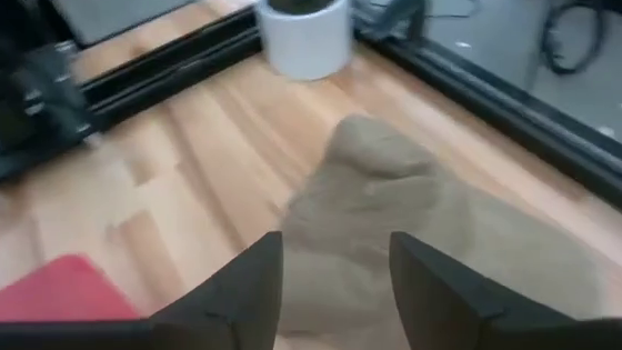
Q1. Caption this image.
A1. Gripper above tan cloth on wooden table

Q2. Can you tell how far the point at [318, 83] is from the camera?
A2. about 40.0 cm

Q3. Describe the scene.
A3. A crumpled tan or olive cloth item lies on a light wooden surface, with a dark two-fingered gripper reaching in from the bottom. A white cup-like container stands at the top by black frame bars, and a red object shows at the lower left. The image is somewhat blurry.

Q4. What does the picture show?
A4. A robot gripper is over a wooden tabletop with a crumpled tan cloth item, a white cup-like container and part of a red object.

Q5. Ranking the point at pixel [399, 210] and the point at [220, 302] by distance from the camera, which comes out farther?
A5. the point at pixel [399, 210]

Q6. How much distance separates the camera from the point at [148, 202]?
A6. about 32.4 cm

